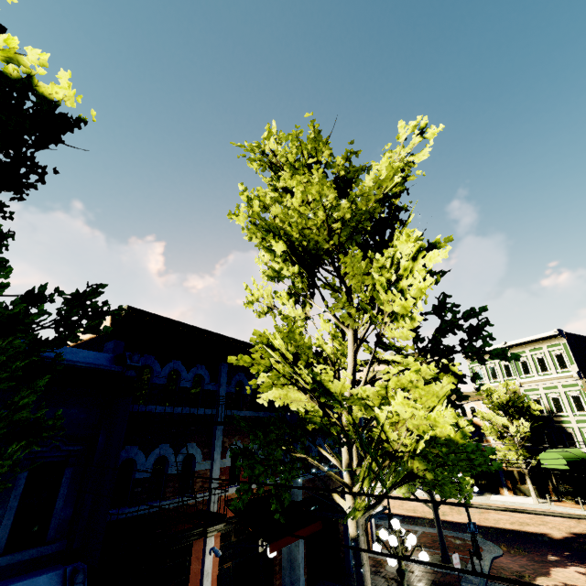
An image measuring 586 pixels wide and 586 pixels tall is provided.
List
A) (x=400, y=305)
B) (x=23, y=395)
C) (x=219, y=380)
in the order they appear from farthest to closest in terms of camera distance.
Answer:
(x=219, y=380) > (x=400, y=305) > (x=23, y=395)

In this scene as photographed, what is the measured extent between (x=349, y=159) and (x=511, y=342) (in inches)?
1280

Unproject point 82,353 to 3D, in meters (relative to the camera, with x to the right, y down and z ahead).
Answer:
(-4.70, 1.36, 6.55)

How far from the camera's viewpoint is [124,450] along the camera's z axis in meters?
7.89

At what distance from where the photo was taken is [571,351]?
89.8 feet

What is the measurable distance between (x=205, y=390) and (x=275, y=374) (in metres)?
3.77

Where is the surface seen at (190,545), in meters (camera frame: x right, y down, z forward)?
(-3.05, 7.54, 8.76)

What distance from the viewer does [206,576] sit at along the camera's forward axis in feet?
28.4

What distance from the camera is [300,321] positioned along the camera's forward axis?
9.35 m

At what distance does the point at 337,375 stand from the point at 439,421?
4184 millimetres

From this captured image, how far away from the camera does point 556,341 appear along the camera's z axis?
28391 mm

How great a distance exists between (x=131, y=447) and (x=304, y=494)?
814 centimetres

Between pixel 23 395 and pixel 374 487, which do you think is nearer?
pixel 23 395

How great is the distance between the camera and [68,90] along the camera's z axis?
395 centimetres

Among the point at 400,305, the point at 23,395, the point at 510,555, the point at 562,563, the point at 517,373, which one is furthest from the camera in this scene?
the point at 517,373

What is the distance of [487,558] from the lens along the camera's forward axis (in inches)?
586

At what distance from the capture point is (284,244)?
9180 millimetres

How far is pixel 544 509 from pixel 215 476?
2976 centimetres

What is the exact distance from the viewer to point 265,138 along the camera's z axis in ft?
36.4

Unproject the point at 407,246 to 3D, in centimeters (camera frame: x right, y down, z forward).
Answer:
(278, -112, 709)

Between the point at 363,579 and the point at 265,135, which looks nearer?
the point at 363,579

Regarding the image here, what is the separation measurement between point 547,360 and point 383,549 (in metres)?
25.0

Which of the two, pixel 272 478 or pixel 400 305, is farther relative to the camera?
pixel 272 478
